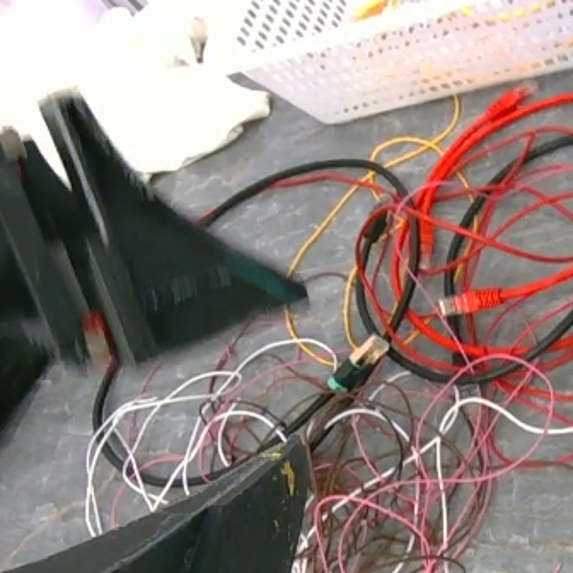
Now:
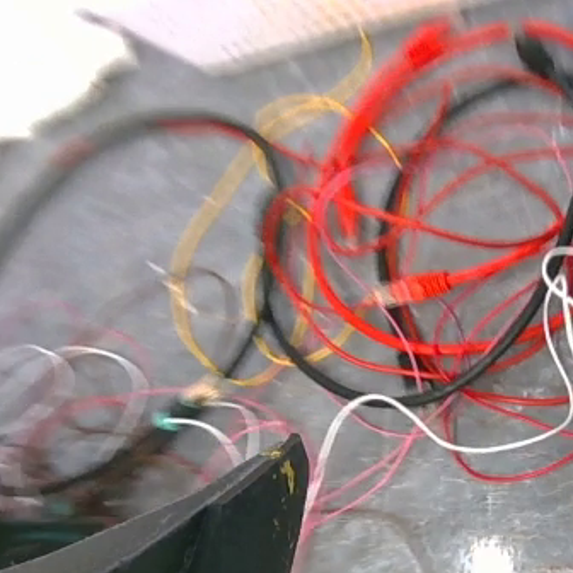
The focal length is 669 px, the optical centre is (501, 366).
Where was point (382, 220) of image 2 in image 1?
[453, 247]
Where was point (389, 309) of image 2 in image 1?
[449, 318]
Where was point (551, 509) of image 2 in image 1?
[567, 493]
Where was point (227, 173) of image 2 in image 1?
[335, 208]
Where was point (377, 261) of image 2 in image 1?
[445, 280]
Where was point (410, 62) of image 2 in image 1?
[490, 122]
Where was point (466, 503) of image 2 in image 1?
[495, 485]
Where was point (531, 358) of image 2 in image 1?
[563, 366]
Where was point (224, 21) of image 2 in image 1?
[343, 82]
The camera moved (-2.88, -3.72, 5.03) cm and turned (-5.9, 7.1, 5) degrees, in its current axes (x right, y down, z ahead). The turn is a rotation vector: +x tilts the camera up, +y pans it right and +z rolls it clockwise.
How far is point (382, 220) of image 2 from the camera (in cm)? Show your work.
Same point in image 1: (453, 247)
Lens distortion: small
With the camera's turn undone = (453, 247) rotated by (5.9, -7.1, -5) degrees = (353, 180)
Disparity in y = 180 − 220 = -40 px
Pixels from centre = 180 − 366 = -186 px
Depth = (focal length × move down − pixels from centre × move ahead) / disparity = (669 × (-3.72) − (-186) × 5.03) / (-40) = (-2488.68 − (-935.58)) / (-40) = -1553.1 / (-40) = 38.8 cm
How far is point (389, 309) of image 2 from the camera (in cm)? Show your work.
Same point in image 1: (449, 318)
Lens distortion: small
With the camera's turn undone = (449, 318) rotated by (5.9, -7.1, -5) degrees = (356, 255)
Disparity in y = 255 − 309 = -54 px
Pixels from centre = 255 − 366 = -111 px
Depth = (focal length × move down − pixels from centre × move ahead) / disparity = (669 × (-3.72) − (-111) × 5.03) / (-54) = (-2488.68 − (-558.33)) / (-54) = -1930.35 / (-54) = 35.7 cm
